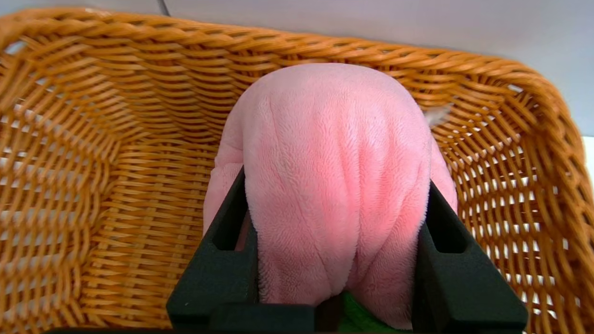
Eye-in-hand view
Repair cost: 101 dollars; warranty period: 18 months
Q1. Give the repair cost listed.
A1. 101 dollars

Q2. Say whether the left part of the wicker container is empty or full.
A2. Empty

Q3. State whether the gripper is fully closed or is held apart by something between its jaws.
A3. The gripper is held open around a soft pink object.

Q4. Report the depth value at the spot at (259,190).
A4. About 8.7 cm.

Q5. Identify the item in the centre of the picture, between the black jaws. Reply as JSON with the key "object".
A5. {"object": "soft pink plush item"}

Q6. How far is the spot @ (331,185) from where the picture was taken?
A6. About 8.4 cm.

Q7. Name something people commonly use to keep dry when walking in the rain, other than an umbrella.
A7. A raincoat

